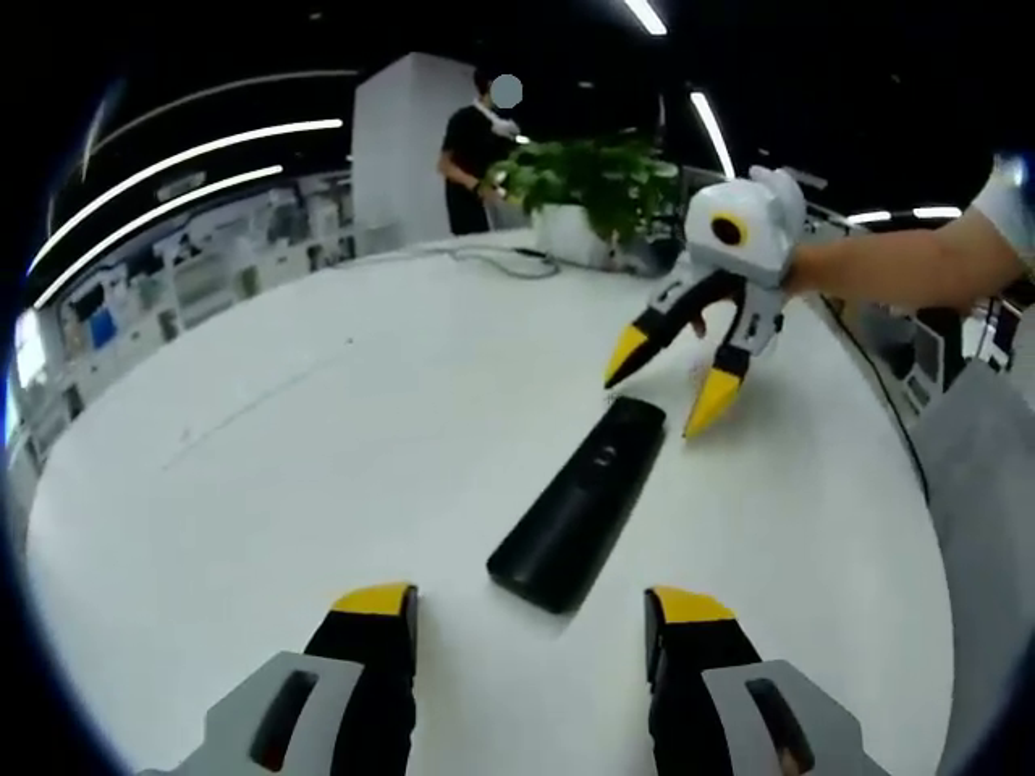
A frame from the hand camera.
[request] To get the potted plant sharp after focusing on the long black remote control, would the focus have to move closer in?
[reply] No
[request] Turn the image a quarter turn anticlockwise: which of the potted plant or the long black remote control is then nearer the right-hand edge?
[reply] The long black remote control
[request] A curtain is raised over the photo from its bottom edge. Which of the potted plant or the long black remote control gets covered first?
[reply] The long black remote control
